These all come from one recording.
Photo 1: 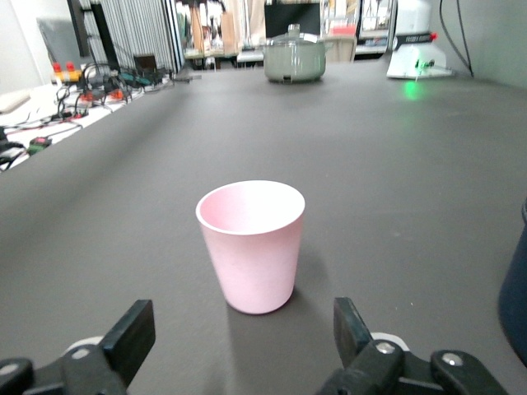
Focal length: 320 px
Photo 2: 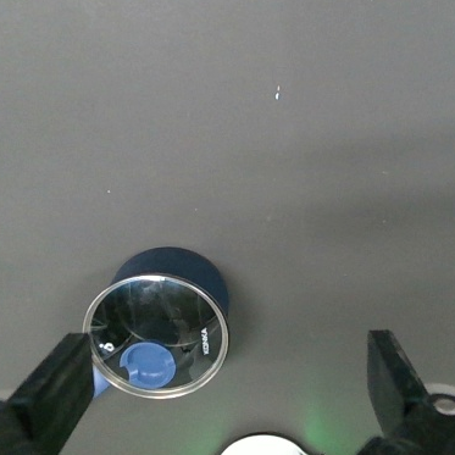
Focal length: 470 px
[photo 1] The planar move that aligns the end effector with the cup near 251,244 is 0 centimeters to the right and 3 centimeters up.
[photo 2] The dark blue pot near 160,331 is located 41 centimeters from the end effector's fingertips.
